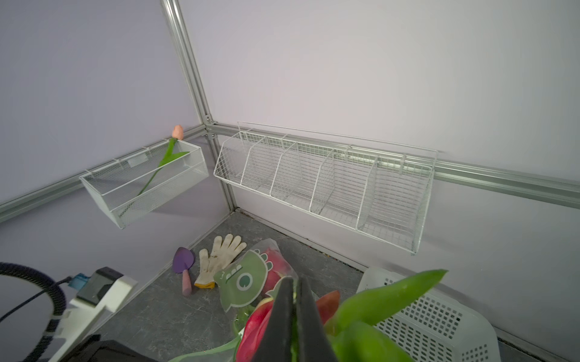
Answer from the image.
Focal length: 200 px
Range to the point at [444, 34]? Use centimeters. Approx. 33.4 centimeters
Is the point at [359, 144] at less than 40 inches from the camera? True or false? True
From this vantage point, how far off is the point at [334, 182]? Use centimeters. Approx. 58.6 centimeters
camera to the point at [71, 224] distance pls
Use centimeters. Approx. 53.9 centimeters
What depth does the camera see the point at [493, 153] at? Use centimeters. Approx. 36.0 centimeters
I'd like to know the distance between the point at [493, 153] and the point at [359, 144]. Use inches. Approx. 9.4 inches
